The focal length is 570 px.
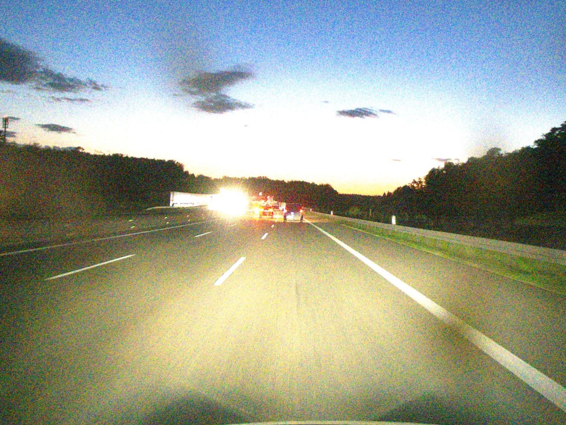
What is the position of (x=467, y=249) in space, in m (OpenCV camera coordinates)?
(6.57, 1.24, 20.09)

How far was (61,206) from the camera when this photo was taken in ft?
265

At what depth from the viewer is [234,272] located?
46.2 feet

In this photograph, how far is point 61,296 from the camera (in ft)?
32.1

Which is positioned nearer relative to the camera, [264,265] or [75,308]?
[75,308]

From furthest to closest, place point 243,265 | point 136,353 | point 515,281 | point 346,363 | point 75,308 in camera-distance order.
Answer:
point 243,265
point 515,281
point 75,308
point 136,353
point 346,363

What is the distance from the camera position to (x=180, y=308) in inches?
350

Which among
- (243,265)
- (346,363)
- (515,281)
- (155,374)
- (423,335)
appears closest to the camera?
(155,374)

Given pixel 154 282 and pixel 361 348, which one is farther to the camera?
pixel 154 282

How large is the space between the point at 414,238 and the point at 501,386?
81.4 feet

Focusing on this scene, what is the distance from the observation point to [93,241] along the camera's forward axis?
2476 centimetres

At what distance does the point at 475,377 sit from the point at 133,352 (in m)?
3.50

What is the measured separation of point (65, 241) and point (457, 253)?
51.7ft

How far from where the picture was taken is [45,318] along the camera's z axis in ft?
26.1

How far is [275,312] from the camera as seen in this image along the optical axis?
859 cm

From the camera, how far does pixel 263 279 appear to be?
41.8ft

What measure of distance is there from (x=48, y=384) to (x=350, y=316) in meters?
4.53

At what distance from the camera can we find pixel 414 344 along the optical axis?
21.8 ft

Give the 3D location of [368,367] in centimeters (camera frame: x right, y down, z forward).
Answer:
(85, 147, 566)

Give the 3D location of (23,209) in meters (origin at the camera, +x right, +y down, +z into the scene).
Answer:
(-29.43, -0.36, 66.31)

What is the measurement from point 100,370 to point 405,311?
194 inches

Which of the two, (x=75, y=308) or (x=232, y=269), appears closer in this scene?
(x=75, y=308)

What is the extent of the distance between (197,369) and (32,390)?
1440mm
